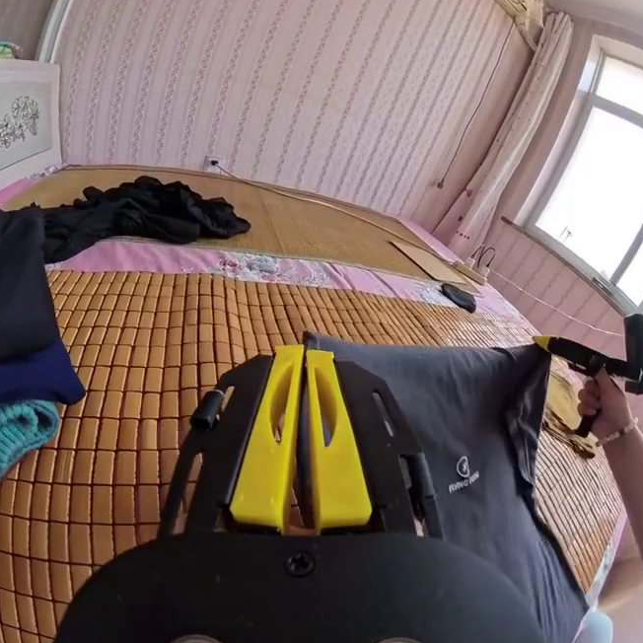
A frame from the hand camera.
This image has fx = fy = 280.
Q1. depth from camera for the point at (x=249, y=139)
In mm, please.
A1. 1232 millimeters

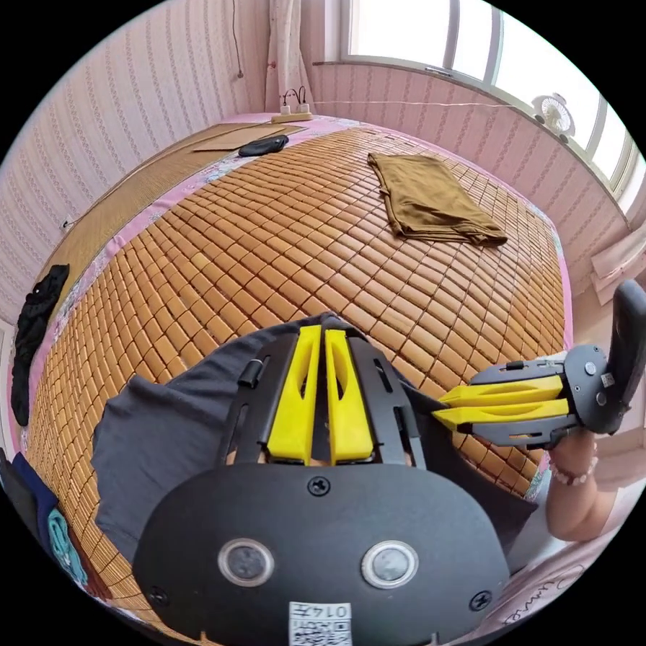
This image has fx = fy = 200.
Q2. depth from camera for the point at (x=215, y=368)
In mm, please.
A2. 189 millimeters

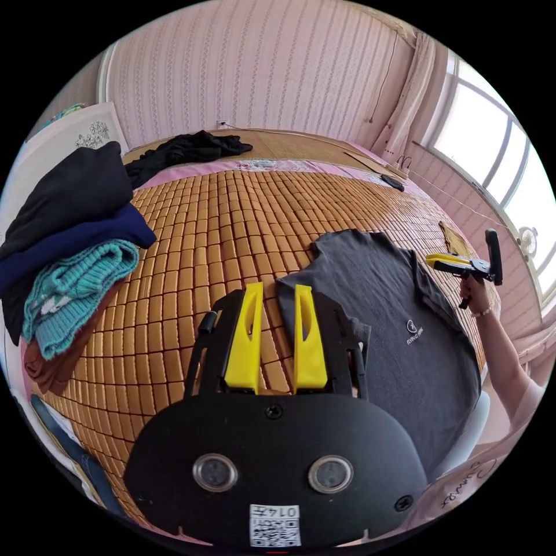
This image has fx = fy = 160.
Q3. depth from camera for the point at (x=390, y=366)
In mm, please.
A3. 186 millimeters

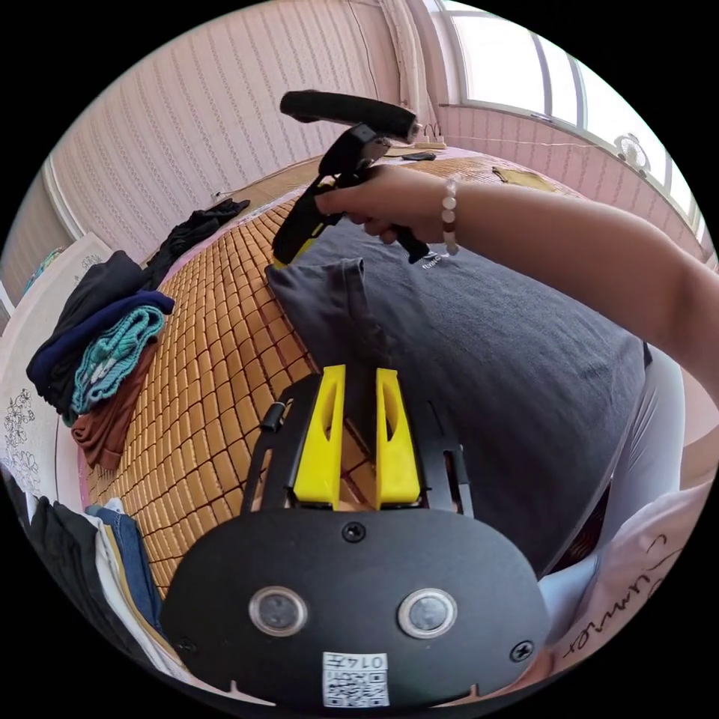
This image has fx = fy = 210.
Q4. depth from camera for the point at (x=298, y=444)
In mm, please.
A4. 74 millimeters

